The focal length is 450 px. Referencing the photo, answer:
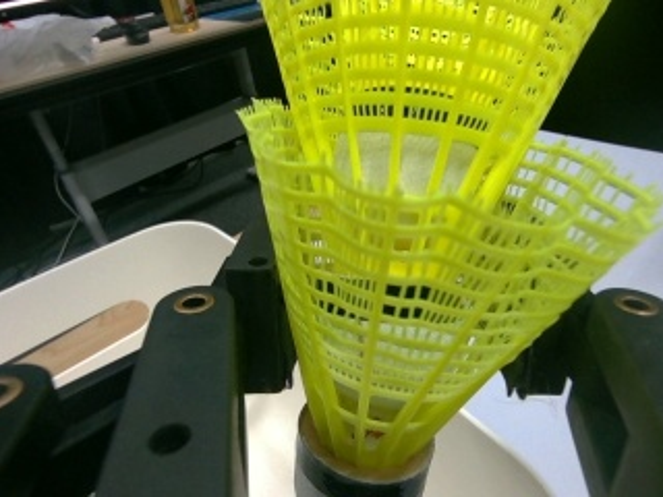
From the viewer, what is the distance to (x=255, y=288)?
0.277 feet

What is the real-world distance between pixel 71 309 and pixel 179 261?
62mm

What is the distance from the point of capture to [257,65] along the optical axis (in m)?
2.098

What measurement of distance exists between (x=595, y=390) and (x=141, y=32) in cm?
141.2

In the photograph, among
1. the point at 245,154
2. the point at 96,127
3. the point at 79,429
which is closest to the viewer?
the point at 79,429

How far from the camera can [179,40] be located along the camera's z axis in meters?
1.184

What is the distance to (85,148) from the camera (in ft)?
5.315

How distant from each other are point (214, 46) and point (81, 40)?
0.992 feet

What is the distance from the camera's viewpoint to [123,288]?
0.269m

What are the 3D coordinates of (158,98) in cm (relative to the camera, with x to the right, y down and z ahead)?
(-65.5, -57.2, 174.5)

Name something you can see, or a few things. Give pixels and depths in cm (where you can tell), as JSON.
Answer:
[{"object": "white bin", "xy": [104, 280], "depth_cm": 26.1}, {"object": "wooden stick", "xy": [81, 332]}]

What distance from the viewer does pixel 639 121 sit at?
0.792 meters

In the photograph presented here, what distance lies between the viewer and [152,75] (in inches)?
43.17

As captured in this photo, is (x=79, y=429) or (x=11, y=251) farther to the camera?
(x=11, y=251)

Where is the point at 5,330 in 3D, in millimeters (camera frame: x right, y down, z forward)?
(-168, 42, 240)

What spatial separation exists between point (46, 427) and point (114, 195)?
211.6 centimetres

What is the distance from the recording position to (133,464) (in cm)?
5.0

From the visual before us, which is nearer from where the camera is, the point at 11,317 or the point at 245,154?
the point at 11,317
